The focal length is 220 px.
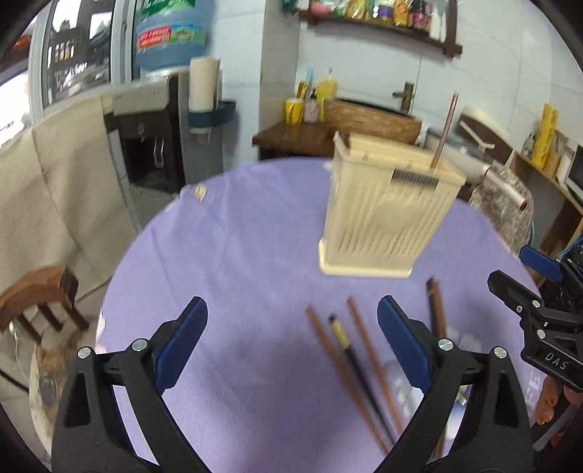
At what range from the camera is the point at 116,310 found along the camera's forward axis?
0.648ft

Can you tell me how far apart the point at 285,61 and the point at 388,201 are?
903mm

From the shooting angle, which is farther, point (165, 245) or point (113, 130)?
point (113, 130)

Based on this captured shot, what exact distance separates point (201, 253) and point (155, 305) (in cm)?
9.5

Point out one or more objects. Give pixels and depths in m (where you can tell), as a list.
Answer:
- wooden chair (40, 302)
- lilac cloth (233, 255): 0.285 m

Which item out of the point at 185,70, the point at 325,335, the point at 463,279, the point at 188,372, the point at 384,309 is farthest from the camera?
the point at 185,70

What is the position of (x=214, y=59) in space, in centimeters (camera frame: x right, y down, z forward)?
(-21.5, -48.9, 45.4)

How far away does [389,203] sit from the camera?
0.675ft

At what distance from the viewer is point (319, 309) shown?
23.6 centimetres

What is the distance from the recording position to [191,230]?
312 mm

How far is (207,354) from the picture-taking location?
0.602 feet

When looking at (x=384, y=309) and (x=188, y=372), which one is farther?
(x=188, y=372)

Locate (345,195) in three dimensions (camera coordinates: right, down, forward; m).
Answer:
(0.051, -0.038, 0.205)

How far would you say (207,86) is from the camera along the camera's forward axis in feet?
1.636

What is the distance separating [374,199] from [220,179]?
329 millimetres

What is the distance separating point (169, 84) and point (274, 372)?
2.259ft

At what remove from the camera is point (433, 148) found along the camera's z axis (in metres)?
0.606

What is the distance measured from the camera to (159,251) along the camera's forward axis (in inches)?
10.82
